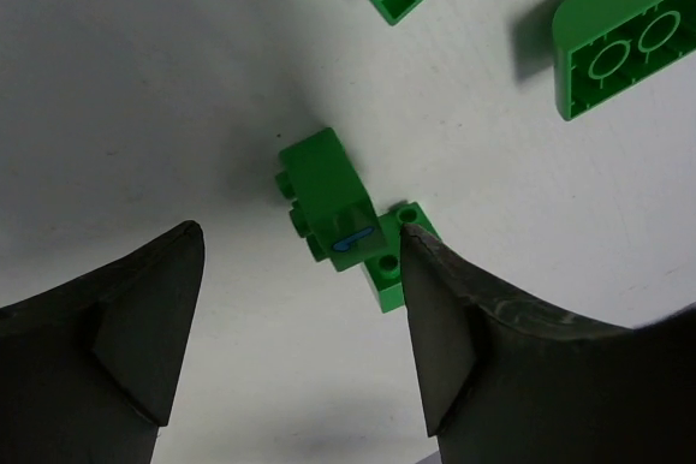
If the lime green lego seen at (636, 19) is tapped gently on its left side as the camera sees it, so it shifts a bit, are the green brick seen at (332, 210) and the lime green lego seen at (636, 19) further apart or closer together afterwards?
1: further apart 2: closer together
1: further apart
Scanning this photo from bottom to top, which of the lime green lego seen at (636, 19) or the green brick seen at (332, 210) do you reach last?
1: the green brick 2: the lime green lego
2: the lime green lego
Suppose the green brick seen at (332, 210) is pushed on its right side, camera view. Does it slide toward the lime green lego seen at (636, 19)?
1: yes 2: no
2: no
